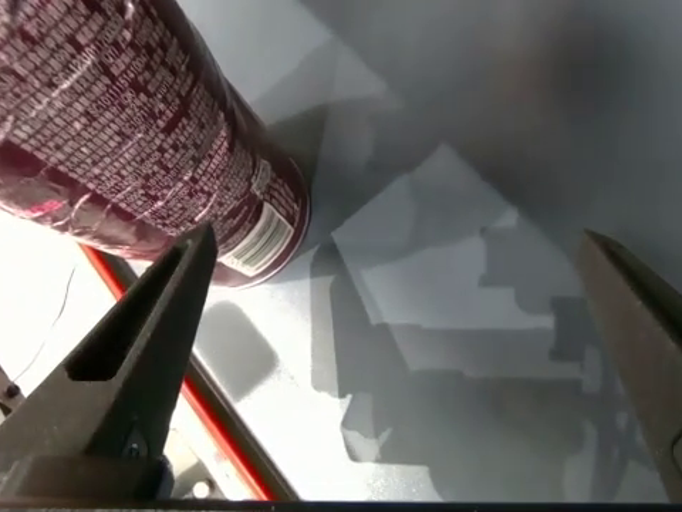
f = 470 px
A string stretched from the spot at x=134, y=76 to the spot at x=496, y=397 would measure 0.164 m.
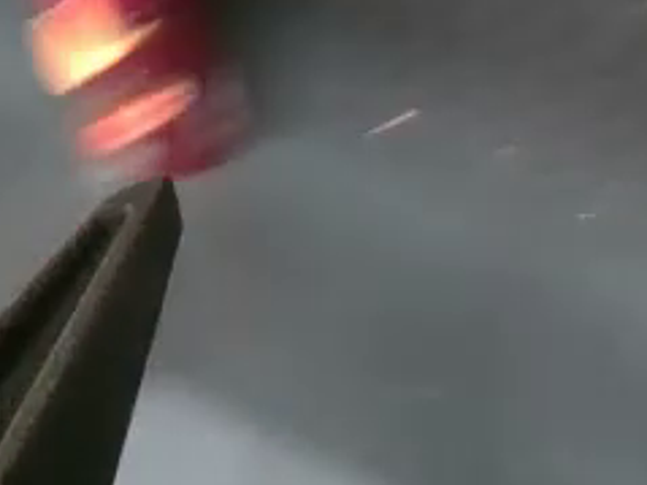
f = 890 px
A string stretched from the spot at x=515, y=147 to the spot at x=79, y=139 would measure 0.244 m.
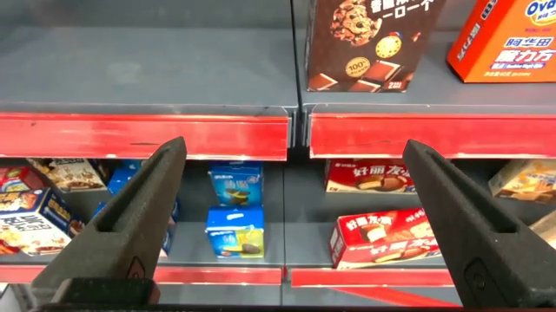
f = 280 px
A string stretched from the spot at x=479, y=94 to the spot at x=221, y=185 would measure 0.449 m.
